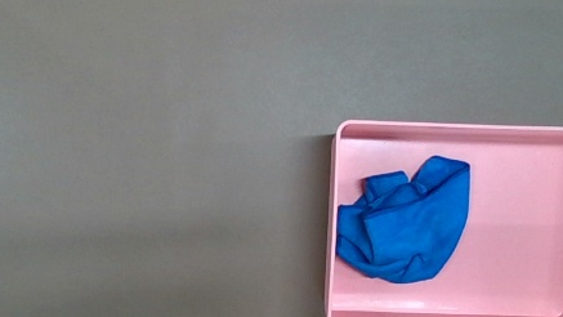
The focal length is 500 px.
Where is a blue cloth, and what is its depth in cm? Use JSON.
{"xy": [398, 235], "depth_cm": 57.1}
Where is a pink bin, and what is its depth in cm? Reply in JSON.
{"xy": [539, 278], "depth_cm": 61.6}
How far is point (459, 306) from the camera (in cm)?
62.5
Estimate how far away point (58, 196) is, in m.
0.619
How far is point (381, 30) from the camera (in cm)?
57.8
